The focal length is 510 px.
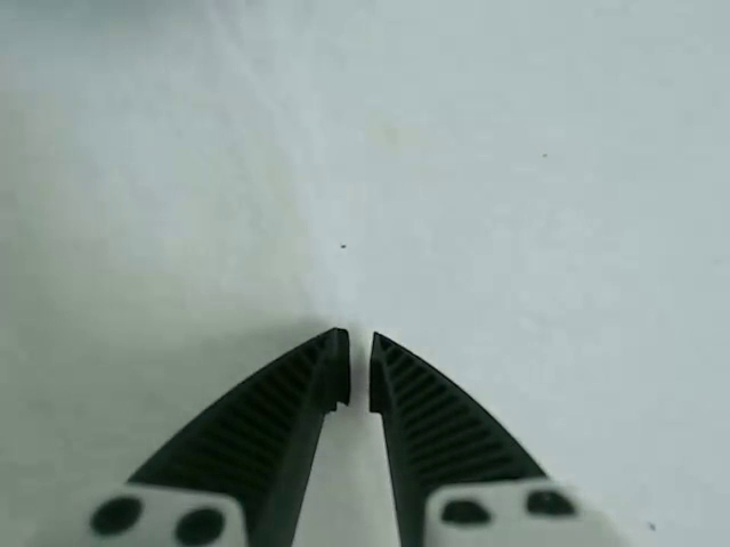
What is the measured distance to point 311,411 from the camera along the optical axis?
0.104 m

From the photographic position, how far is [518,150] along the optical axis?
12.8cm

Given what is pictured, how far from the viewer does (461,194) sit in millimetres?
127

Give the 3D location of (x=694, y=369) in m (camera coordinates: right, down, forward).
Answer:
(0.083, 0.025, 0.136)

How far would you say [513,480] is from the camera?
8.2cm

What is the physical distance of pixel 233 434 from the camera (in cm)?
9.1

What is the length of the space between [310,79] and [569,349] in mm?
92

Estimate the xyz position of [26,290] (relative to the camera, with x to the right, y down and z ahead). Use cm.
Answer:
(-7.9, 0.4, 11.6)

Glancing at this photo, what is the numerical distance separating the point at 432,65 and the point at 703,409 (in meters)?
0.114

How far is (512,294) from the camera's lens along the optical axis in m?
0.129

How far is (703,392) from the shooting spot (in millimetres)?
136

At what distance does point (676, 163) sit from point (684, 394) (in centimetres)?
6.0

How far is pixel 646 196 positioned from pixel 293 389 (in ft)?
0.327

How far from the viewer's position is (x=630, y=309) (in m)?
0.133

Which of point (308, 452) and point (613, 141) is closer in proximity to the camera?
point (308, 452)

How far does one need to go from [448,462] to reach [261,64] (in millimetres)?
95

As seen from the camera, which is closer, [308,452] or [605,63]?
[308,452]

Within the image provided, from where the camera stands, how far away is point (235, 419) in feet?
0.311

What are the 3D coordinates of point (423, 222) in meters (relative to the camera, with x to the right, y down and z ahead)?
(0.011, -0.013, 0.126)

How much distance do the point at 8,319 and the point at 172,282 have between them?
0.121 ft
